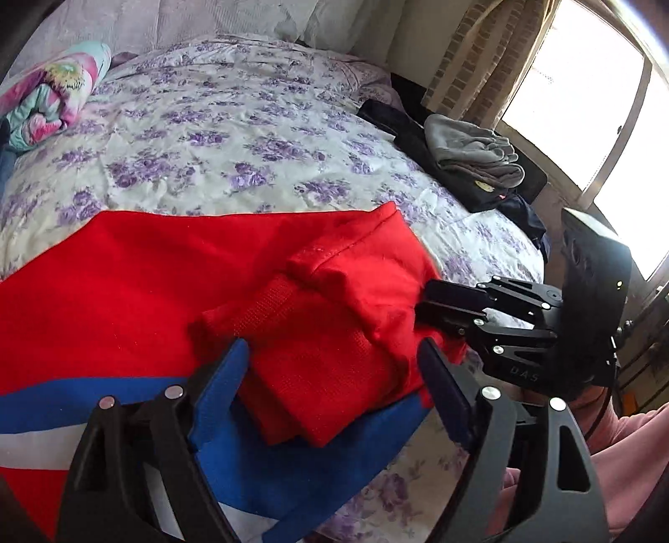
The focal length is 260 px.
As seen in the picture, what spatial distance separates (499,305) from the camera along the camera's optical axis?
0.598 ft

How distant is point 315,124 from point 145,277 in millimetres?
385

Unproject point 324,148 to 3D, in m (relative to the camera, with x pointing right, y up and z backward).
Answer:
(-0.010, 0.171, -0.319)

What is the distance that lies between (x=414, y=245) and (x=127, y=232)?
0.205 meters

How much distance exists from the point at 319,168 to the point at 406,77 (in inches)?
37.91

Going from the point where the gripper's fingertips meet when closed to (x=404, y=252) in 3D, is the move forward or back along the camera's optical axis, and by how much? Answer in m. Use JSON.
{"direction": "forward", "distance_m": 0.055}

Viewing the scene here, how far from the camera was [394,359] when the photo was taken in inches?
4.65

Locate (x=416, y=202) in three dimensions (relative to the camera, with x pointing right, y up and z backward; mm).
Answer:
(108, 92, -305)

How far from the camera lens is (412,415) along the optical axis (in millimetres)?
120

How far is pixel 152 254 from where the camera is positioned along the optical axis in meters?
0.120

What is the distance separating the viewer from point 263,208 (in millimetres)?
203

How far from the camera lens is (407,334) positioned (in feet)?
0.436

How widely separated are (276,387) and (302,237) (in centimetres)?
10.9

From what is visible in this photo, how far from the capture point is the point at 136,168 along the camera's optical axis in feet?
0.570

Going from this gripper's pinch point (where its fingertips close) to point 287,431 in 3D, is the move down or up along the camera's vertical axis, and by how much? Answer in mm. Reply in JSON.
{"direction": "down", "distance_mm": 32}

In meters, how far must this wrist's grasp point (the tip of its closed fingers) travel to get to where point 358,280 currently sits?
0.035

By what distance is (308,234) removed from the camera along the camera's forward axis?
182mm

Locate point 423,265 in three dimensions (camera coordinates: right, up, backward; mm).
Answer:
(76, 8, -205)

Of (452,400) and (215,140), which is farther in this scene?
(215,140)

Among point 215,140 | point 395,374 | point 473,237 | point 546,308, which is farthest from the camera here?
point 473,237

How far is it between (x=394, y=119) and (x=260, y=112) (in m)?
0.357

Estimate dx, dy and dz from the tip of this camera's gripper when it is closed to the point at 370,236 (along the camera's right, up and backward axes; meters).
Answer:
(0.026, 0.060, -0.038)

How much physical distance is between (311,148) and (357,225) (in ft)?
0.644

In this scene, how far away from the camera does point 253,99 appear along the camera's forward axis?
0.389 meters

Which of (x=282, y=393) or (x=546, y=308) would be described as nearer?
(x=282, y=393)

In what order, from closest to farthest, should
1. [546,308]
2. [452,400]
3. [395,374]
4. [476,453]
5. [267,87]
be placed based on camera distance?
[476,453], [452,400], [395,374], [546,308], [267,87]

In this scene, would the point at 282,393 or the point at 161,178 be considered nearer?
the point at 282,393
